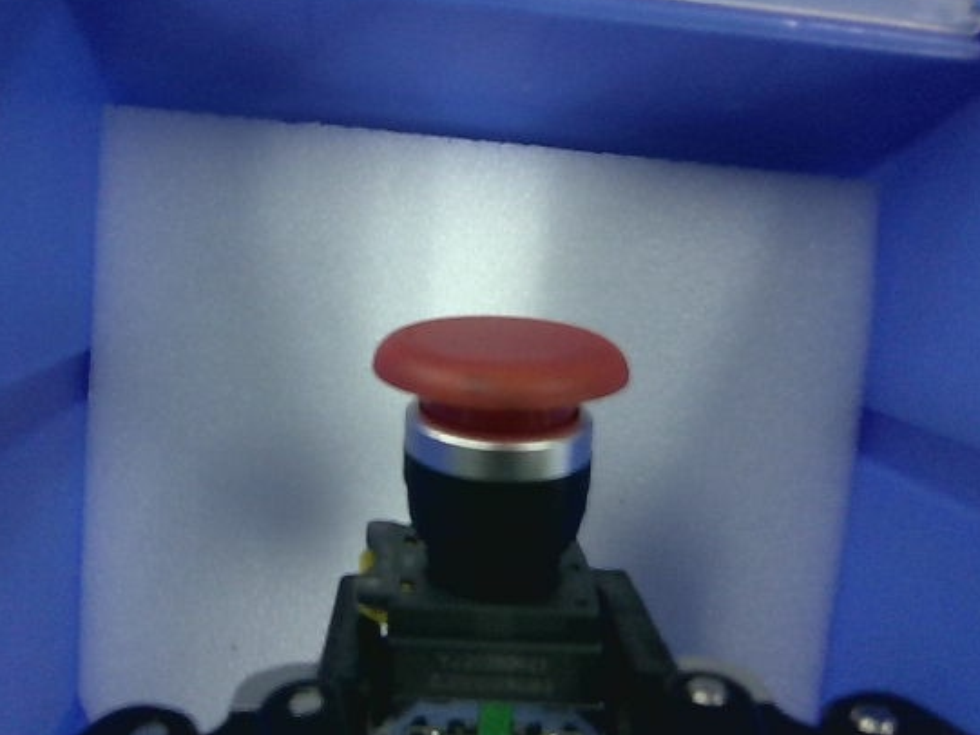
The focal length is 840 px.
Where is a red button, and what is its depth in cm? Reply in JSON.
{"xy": [486, 375], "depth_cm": 13.3}
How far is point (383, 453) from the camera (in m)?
0.191
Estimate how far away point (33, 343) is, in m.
0.153
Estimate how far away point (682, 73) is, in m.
0.162
